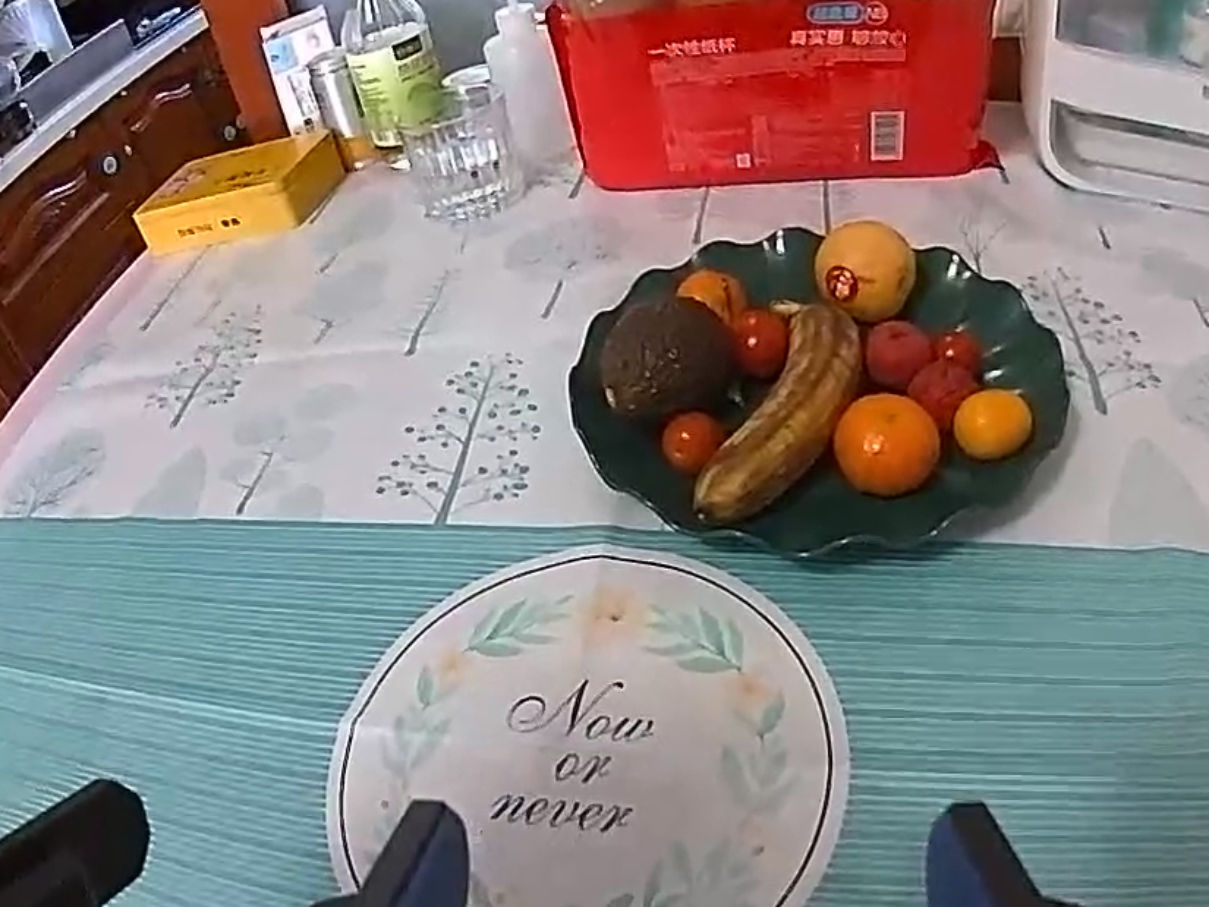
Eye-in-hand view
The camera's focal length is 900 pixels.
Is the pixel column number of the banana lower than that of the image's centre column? No.
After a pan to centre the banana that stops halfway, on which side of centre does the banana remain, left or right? Right.
